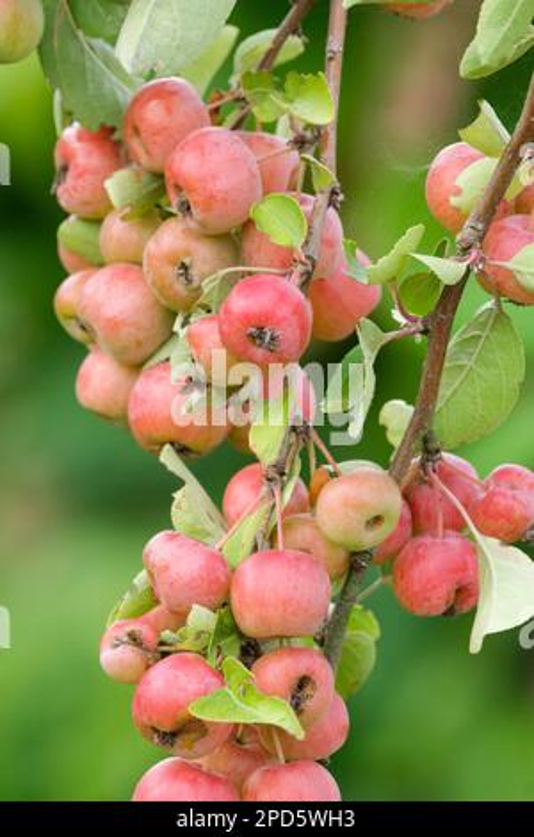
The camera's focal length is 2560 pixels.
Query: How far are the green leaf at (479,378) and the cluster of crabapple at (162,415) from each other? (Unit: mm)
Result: 109 millimeters
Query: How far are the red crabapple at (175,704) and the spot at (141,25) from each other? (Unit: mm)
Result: 228 millimeters
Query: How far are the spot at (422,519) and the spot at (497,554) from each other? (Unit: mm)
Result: 35 millimeters
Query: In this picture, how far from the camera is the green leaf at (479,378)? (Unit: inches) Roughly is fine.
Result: 34 inches
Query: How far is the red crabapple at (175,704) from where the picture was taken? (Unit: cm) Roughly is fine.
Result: 78 centimeters
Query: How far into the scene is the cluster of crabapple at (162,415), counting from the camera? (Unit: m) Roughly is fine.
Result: 0.88 meters
